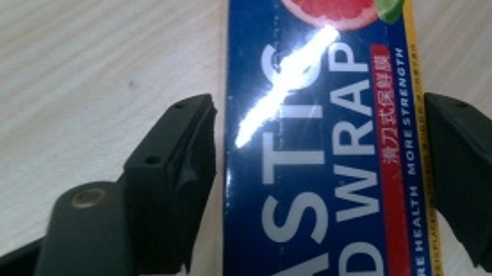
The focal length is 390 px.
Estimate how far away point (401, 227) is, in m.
0.07
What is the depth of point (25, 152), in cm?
12.3
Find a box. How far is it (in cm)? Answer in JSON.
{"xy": [334, 237], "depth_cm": 7.0}
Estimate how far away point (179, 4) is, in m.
0.15
